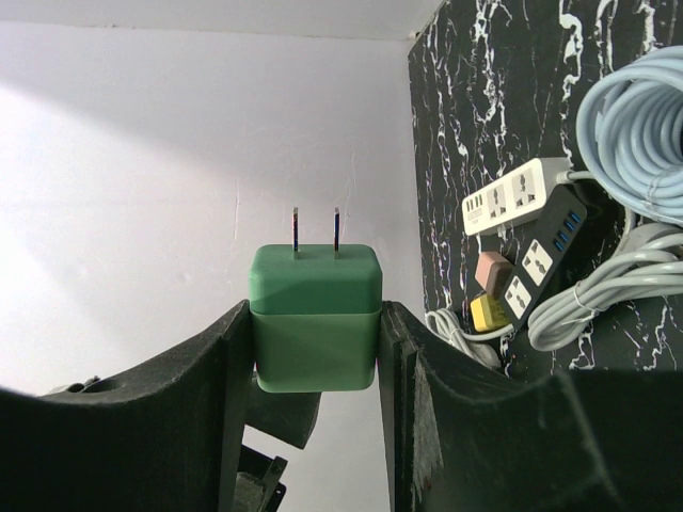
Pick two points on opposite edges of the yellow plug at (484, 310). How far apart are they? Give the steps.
True size ≈ 4.3 cm
Edges: (478, 297), (493, 328)
Apparent size = √((493 − 478)² + (328 − 297)²) = 34 px
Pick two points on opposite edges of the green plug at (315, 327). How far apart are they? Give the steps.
True size ≈ 4.9 cm
Edges: (315, 244), (315, 390)
Apparent size = 390 − 244 = 146 px
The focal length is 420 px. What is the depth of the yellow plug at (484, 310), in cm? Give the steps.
Distance from the camera = focal length × true size / apparent size = 420 × 4.3 / 34 = 53.1 cm
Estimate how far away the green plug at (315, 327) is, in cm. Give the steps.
Distance from the camera = focal length × true size / apparent size = 420 × 4.9 / 146 = 14.1 cm
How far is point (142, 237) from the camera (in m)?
0.701
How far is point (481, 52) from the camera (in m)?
0.533
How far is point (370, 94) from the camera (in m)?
0.781
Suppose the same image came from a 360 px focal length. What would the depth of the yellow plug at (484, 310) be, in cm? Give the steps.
Distance from the camera = focal length × true size / apparent size = 360 × 4.3 / 34 = 45.5 cm
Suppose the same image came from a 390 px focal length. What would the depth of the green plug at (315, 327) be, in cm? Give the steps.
Distance from the camera = focal length × true size / apparent size = 390 × 4.9 / 146 = 13.1 cm
